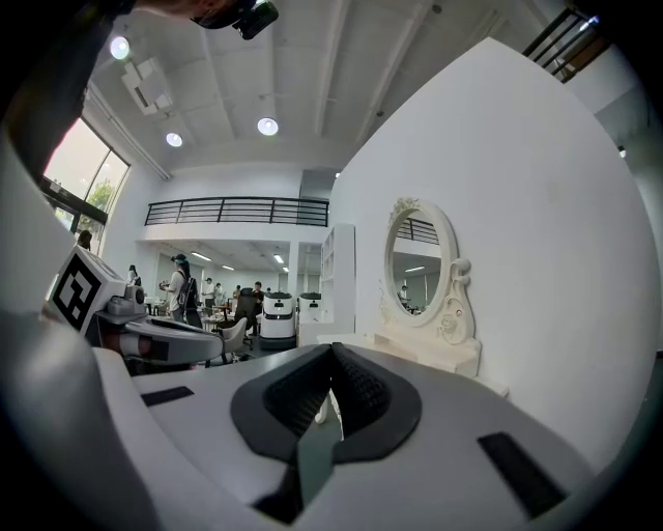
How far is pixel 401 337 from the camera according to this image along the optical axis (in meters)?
0.678

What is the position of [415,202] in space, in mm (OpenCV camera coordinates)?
(410, -317, 690)

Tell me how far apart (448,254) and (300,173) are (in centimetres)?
498.1

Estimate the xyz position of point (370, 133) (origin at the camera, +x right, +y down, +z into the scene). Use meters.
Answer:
(1.145, -4.087, 3.874)

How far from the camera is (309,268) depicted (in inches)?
193.57

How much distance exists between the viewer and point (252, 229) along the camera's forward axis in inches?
137.98

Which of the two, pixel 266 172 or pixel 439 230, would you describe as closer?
pixel 439 230

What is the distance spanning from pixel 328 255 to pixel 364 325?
0.983m

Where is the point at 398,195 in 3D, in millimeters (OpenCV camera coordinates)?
(433, -473, 942)

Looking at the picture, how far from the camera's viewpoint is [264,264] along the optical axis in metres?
5.289

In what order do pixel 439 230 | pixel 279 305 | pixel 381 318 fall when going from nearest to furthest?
pixel 439 230, pixel 381 318, pixel 279 305

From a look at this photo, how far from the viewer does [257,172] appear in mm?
4082

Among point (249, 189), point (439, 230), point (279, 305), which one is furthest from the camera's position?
point (249, 189)

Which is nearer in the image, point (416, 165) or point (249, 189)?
point (416, 165)

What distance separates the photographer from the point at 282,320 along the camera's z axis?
2.606m

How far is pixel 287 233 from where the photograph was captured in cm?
360.3

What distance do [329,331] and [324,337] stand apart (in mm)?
557

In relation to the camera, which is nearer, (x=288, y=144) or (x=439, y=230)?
(x=439, y=230)

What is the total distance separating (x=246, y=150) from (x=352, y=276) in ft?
16.980

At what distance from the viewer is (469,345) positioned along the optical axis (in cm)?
38.9

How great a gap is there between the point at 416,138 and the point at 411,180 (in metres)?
0.273

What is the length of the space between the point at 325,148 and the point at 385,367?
5.660 meters

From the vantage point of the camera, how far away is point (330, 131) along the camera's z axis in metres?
3.933
